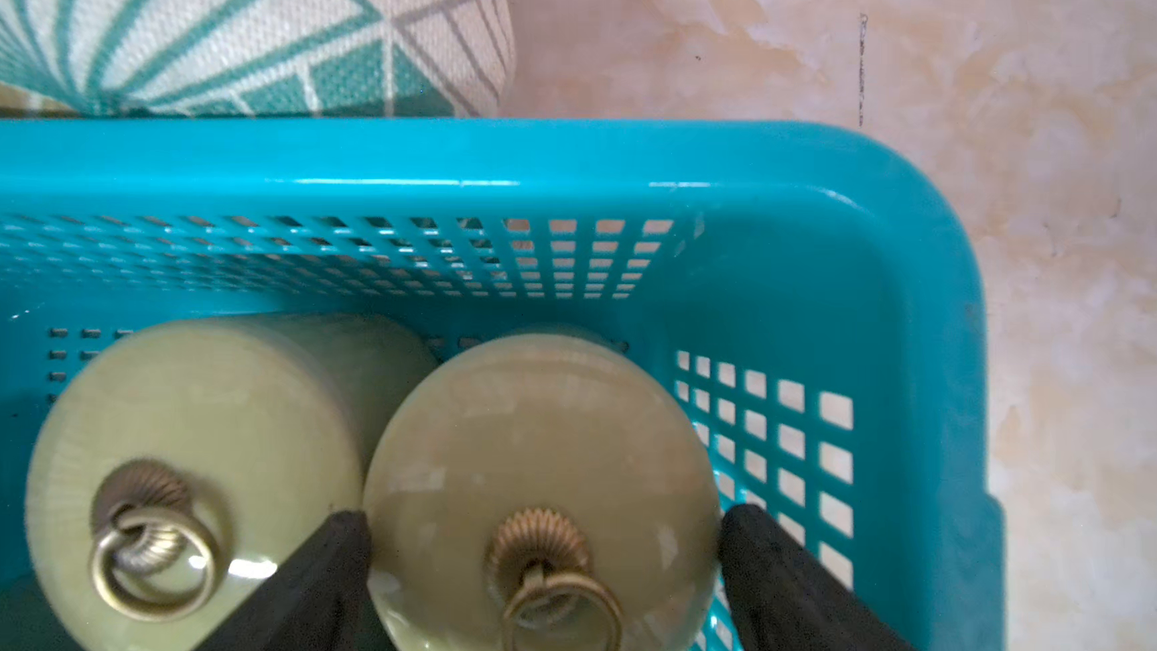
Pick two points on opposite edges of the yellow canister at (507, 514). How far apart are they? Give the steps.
True size ~ 7.6 cm
Edge pixels: (366, 514), (721, 514)
Apparent size = 721 - 366 = 355 px
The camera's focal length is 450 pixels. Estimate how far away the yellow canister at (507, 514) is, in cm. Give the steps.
Depth = focal length * true size / apparent size = 450 * 7.6 / 355 = 9.6 cm
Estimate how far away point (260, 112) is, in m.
0.093
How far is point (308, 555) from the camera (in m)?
0.078
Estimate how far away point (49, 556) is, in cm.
9.9
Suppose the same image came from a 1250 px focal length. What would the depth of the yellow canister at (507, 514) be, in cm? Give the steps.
Depth = focal length * true size / apparent size = 1250 * 7.6 / 355 = 26.8 cm
